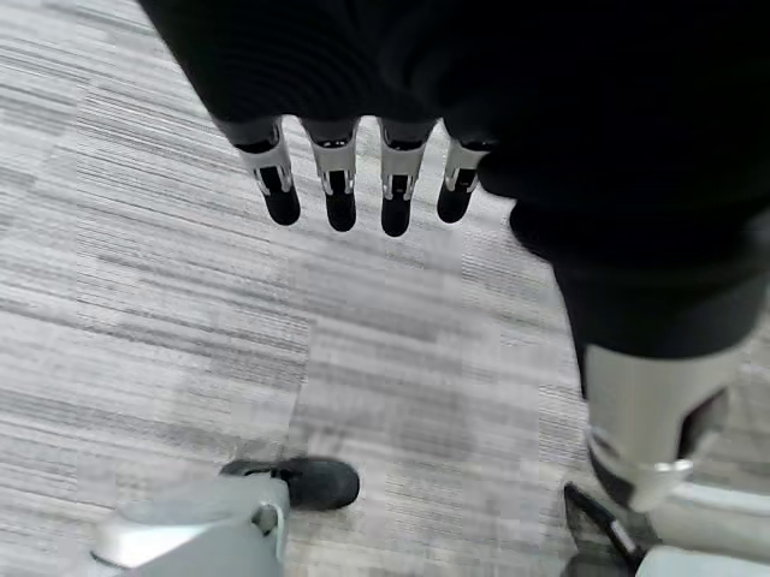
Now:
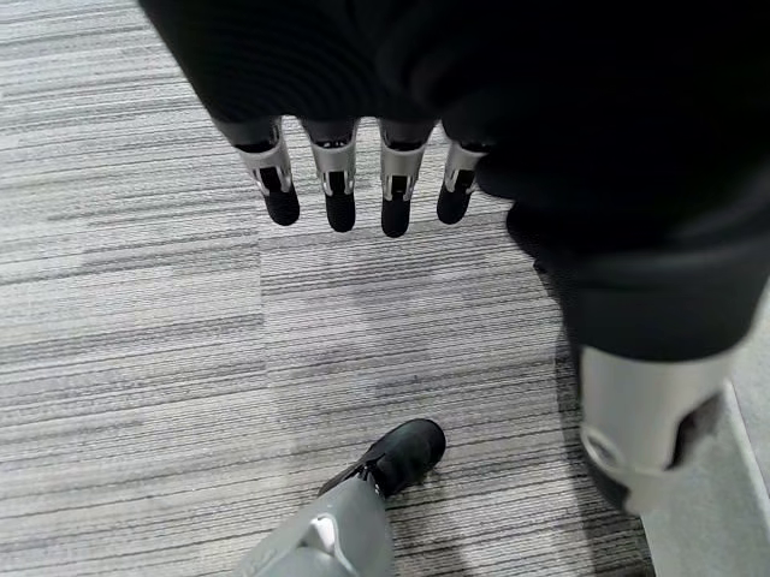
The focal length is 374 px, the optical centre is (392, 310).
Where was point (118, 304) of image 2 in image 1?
[139, 370]
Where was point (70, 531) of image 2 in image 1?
out of view
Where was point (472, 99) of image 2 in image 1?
on the gripper
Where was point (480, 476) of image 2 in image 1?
out of view
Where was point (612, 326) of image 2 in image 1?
on the gripper
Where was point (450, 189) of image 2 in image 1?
on the gripper
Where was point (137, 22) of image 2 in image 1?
hidden
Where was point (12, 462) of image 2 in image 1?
out of view
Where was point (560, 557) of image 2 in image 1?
out of view
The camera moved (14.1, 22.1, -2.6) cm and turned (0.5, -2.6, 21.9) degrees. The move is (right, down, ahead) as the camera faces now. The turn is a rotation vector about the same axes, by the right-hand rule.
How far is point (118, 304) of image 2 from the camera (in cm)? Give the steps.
In image 1: (139, 370)
Lens distortion: small
Without the rotation = (139, 370) rotated by (-0.5, 2.6, -21.9) degrees = (202, 456)
Shift in y = 456 - 304 = 152 px
Pixels from centre = 456 - 310 = 146 px
Depth = (focal length * move down - pixels from centre * move ahead) / shift = (374 * 22.1 - 146 * (-2.6)) / 152 = (8265.4 - (-379.6)) / 152 = 8645 / 152 = 56.9 cm
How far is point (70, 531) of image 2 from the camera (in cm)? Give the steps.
In image 1: out of view, so can't triangulate
Depth by eye ~ 47.6 cm
